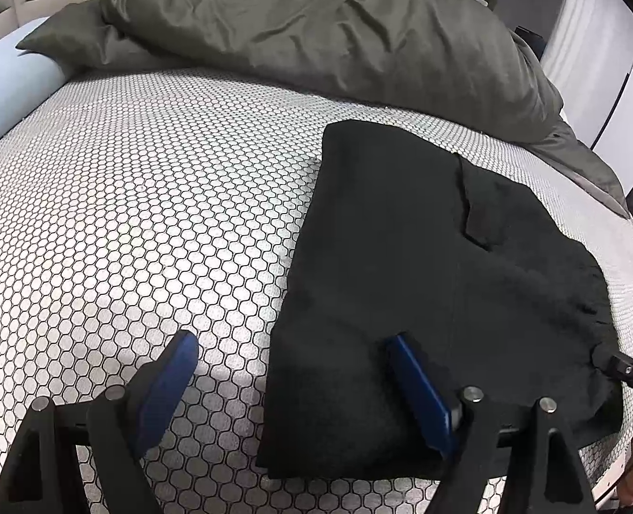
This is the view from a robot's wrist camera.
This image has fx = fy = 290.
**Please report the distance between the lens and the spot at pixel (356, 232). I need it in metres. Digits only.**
0.147

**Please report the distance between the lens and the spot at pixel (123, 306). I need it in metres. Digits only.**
0.120

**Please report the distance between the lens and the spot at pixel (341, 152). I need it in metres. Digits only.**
0.178

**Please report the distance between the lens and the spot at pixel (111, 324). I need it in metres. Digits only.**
0.113

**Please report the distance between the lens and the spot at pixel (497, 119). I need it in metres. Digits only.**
0.385

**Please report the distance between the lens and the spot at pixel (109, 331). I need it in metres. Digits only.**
0.111

